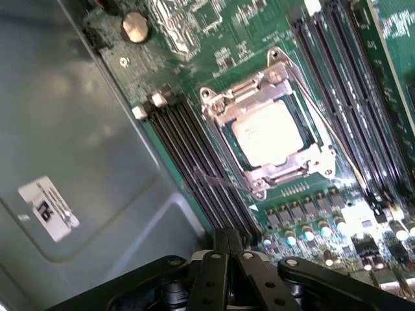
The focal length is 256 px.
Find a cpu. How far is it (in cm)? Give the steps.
Pixel: (268, 133)
Endpoints: (255, 110), (282, 163)
Size in the image = √((282 - 255)² + (163 - 110)²) = 59 px
Physical size ≈ 4.5 cm
Depth = focal length · physical size / size in the image = 256 · 4.5 / 59 = 19.5 cm
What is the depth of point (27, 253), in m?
0.109
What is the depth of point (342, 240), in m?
0.210
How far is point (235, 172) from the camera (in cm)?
21.2
